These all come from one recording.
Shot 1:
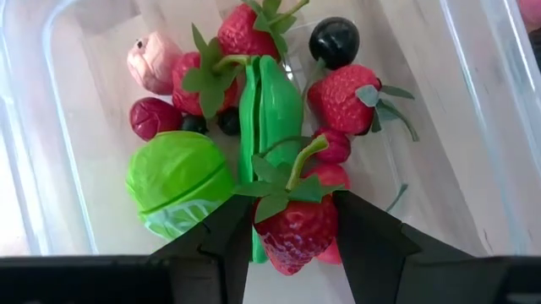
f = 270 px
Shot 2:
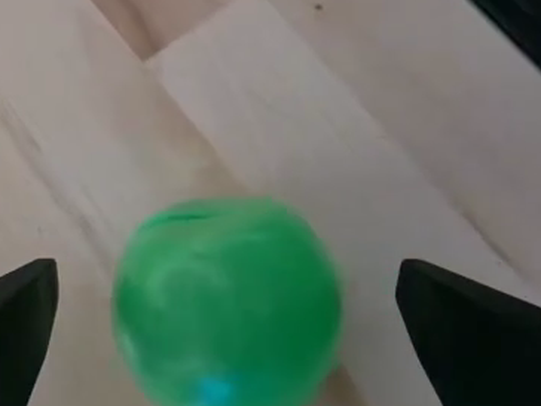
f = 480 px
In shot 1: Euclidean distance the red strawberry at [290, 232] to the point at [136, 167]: 7.3 centimeters
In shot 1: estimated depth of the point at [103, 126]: 15.6 centimeters
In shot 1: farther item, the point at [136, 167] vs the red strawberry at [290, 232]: the point at [136, 167]
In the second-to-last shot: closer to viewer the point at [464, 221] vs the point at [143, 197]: the point at [143, 197]
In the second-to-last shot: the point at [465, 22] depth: 14.2 centimeters
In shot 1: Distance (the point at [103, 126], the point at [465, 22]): 20.6 centimeters
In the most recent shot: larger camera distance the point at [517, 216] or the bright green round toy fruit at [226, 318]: the point at [517, 216]
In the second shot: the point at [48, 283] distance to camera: 9.4 centimeters
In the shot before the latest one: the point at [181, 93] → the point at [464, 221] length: 15.7 centimeters
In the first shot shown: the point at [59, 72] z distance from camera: 15.8 centimeters
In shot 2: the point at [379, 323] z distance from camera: 12.9 centimeters
